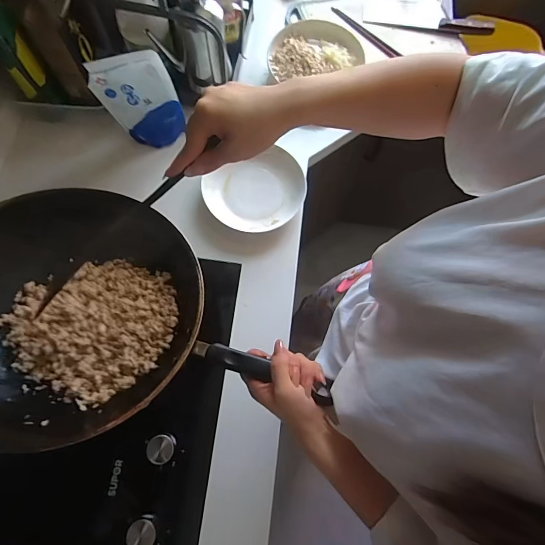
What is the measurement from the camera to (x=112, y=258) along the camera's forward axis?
524mm

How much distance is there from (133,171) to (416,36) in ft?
2.39

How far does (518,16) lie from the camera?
3.151 ft

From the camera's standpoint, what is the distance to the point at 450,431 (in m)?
0.24

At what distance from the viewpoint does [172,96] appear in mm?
617

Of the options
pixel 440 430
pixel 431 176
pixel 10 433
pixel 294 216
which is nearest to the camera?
pixel 440 430

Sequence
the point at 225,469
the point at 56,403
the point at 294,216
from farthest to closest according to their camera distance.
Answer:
the point at 225,469 > the point at 294,216 > the point at 56,403

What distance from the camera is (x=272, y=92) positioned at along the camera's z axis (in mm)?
304

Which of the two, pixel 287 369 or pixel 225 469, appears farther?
pixel 225 469

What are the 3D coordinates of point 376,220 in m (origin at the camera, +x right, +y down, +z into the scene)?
(0.417, -0.208, 1.374)

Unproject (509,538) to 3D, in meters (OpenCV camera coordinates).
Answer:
(0.136, 0.153, 0.196)

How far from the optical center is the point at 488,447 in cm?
22.0

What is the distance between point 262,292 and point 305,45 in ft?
1.80

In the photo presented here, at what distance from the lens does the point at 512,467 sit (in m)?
0.21

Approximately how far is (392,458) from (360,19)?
0.99 m

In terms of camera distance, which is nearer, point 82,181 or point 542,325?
point 542,325

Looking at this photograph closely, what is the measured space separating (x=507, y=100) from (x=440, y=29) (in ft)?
2.32

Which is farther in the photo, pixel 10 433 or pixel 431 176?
pixel 431 176

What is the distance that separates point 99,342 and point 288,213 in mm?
386

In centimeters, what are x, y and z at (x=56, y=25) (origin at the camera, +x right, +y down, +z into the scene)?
(-33.4, -38.2, 52.8)

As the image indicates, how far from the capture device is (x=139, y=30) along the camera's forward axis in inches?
23.53

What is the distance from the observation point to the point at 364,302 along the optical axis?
488mm

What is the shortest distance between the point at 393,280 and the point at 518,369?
0.442 ft
